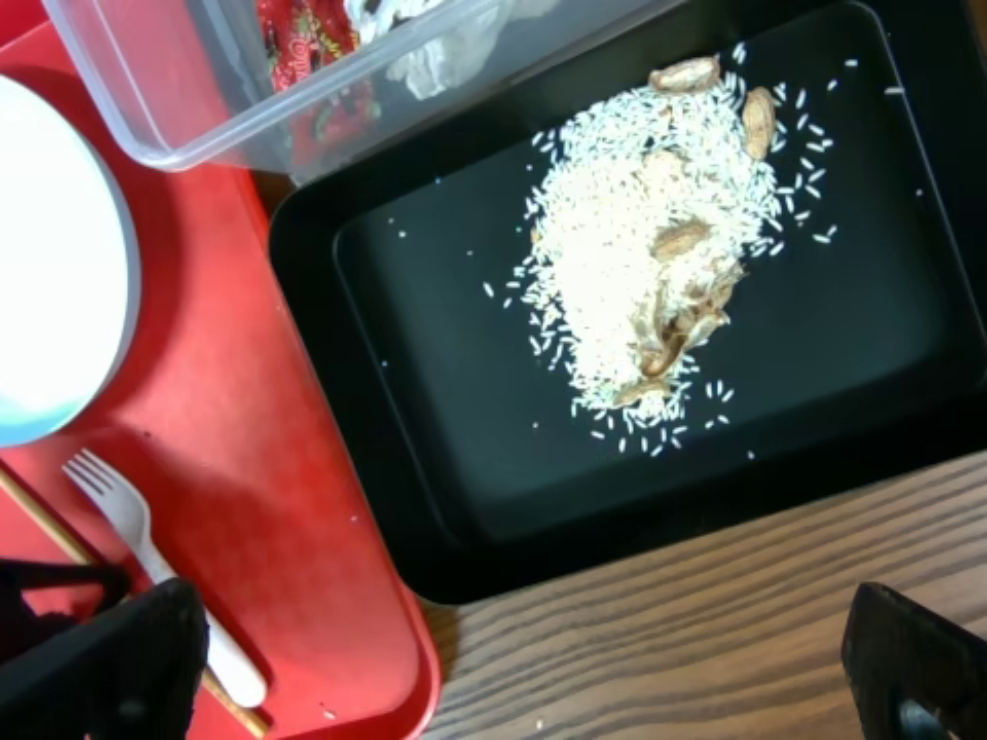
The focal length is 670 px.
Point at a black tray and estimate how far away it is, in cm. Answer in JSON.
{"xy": [897, 356], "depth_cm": 27.2}
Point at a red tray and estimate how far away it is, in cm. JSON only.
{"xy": [208, 420], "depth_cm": 33.3}
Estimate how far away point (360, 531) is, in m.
0.33
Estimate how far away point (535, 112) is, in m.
0.27
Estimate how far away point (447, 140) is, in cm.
27.1
